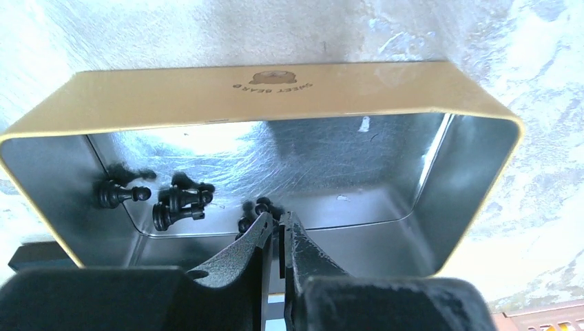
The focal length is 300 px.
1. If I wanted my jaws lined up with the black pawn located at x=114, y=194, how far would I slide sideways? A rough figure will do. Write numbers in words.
Left: four inches.
